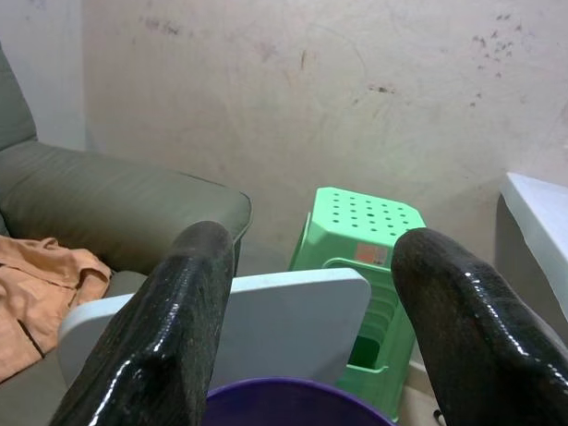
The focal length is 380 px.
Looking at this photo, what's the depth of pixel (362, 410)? around 37.6 cm
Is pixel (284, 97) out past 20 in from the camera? yes
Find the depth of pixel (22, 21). around 104.0 cm
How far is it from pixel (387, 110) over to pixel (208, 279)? around 95.5 cm
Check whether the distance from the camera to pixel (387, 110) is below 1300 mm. yes
